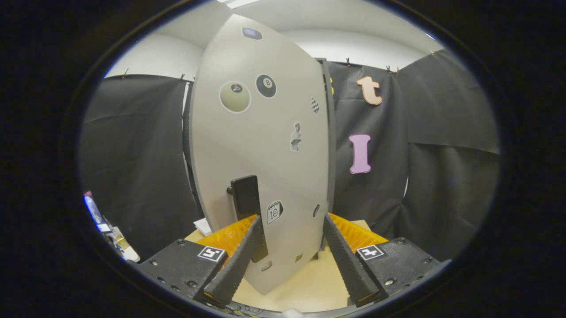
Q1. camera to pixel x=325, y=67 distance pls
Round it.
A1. 36 centimeters

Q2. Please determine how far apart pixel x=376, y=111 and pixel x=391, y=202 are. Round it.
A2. 85 centimeters

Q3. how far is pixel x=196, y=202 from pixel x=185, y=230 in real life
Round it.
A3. 32 centimeters

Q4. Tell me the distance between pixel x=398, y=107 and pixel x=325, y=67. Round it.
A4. 87 centimeters

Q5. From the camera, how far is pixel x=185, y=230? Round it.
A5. 88 centimeters

